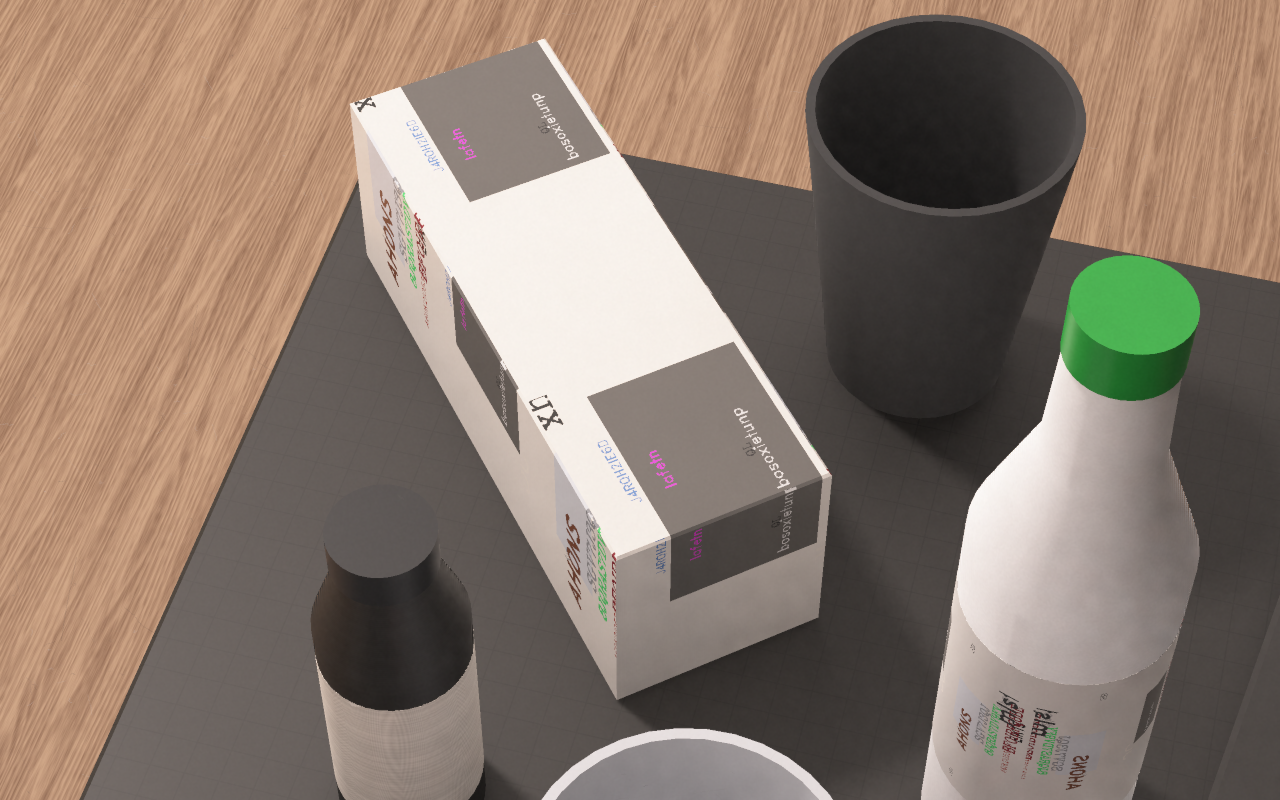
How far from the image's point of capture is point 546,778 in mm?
818

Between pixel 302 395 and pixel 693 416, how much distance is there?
0.163 m

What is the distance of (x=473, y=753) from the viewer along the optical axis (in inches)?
30.84

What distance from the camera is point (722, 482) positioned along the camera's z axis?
0.792 m

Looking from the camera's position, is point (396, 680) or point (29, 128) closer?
point (396, 680)

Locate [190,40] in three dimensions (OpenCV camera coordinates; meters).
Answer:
(-0.323, -0.259, 1.967)

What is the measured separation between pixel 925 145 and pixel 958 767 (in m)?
0.227

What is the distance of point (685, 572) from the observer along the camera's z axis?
0.797 metres

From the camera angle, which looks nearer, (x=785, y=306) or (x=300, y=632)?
(x=300, y=632)

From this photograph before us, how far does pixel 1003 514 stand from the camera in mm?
686

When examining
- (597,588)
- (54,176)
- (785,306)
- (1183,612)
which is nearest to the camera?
(1183,612)

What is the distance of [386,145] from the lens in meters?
0.875

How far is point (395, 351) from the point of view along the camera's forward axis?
92.0 cm

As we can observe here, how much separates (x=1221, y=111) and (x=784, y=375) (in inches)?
43.01

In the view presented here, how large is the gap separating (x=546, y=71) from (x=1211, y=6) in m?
1.197

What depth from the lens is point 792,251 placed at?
37.31 inches

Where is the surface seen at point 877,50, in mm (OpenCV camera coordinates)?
(75, -110, 859)
